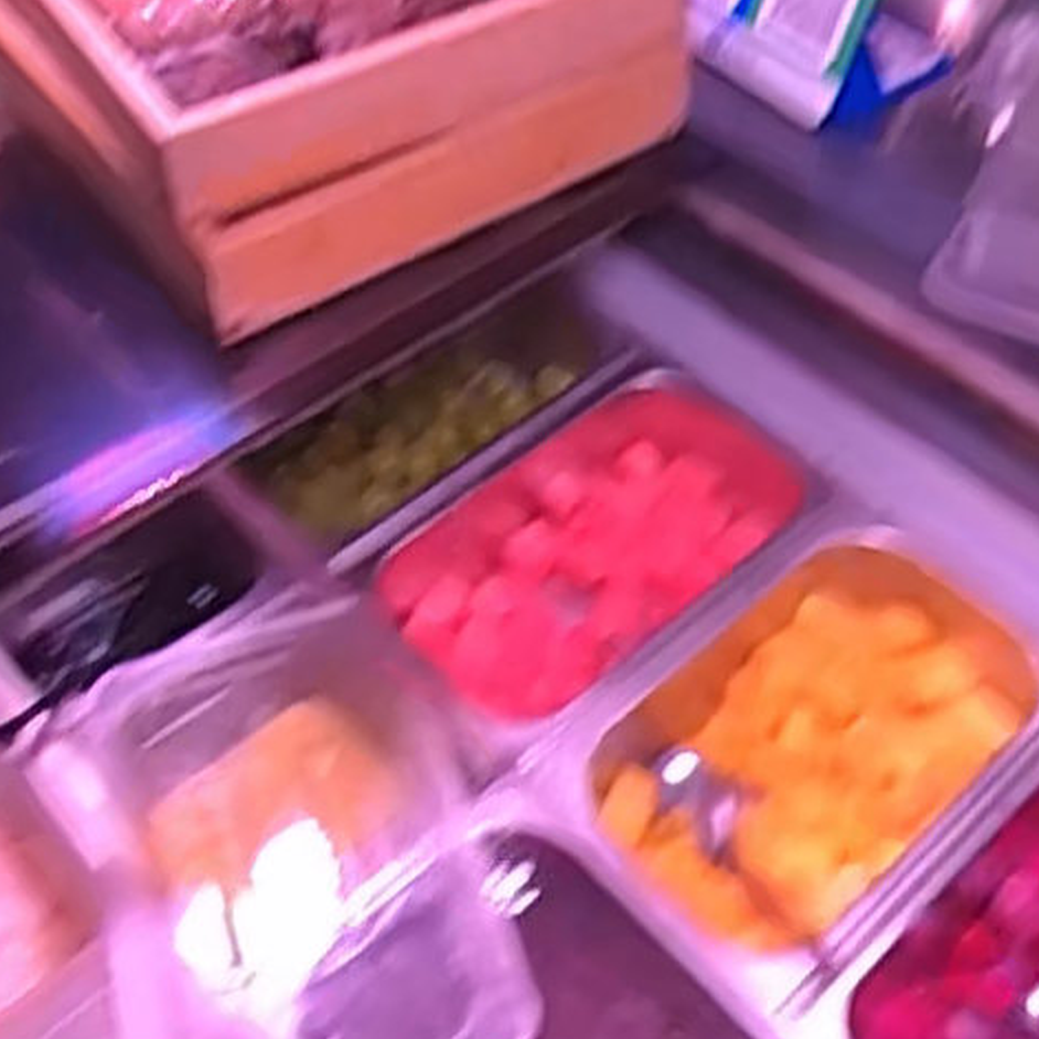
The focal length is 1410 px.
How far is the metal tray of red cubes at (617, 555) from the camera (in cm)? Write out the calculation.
Edge pixels: (429, 664), (741, 416)
True size ~ 23.5 cm
Apparent size = sqrt((741 - 429)**2 + (664 - 416)**2) = 399 px
Distance from the camera = focal length * true size / apparent size = 1410 * 23.5 / 399 = 83.0 cm
